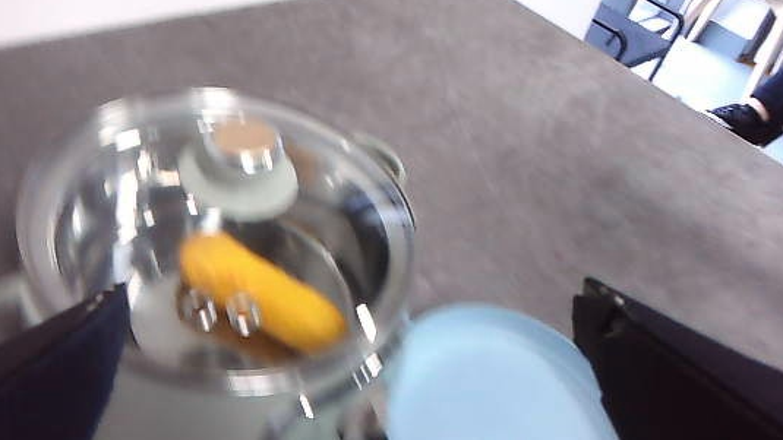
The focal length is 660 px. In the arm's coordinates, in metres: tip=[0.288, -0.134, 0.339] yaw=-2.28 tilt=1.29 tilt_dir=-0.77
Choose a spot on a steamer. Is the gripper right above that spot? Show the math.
Steamer: at (204, 404)
Where the gripper would land: below the picture
Offset right in the picture ~ -0.038 m
Offset up in the picture ~ 0.109 m
Picture right, in the arm's axes = (cos(yaw), sin(yaw)) = (cos(-2.28), sin(-2.28)) = (-0.651, -0.759)
Picture up, in the arm's axes = (-sin(yaw), cos(yaw)) = (0.759, -0.651)
Move = offset right * picture right + offset up * picture up = -0.038 * (-0.651, -0.759) + 0.109 * (0.759, -0.651) = (0.107, -0.042) m
New position = tip + move = (0.288, -0.134) + (0.107, -0.042) = (0.395, -0.176) m
Length of the move = sqrt(0.107**2 + (-0.042)**2) = 0.115 m
Lined up (within 0.02 m)? 0.115 >= 0.02, so no
